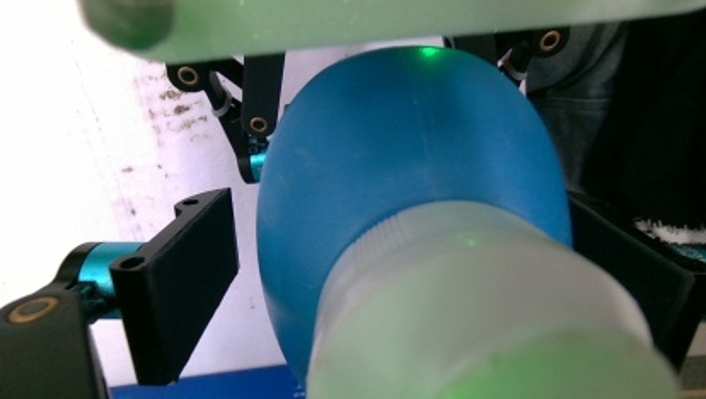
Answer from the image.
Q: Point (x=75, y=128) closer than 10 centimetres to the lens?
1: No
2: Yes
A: 1
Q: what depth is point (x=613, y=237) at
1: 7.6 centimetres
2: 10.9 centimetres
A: 1
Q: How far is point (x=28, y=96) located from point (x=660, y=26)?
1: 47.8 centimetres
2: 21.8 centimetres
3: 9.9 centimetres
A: 1
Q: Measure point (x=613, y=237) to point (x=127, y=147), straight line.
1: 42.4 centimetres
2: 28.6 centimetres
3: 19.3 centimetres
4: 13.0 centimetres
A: 2
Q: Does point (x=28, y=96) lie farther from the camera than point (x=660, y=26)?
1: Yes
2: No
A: 2
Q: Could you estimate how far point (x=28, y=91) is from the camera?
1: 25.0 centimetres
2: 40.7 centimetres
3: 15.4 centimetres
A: 1
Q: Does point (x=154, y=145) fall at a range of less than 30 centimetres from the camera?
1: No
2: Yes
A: 2
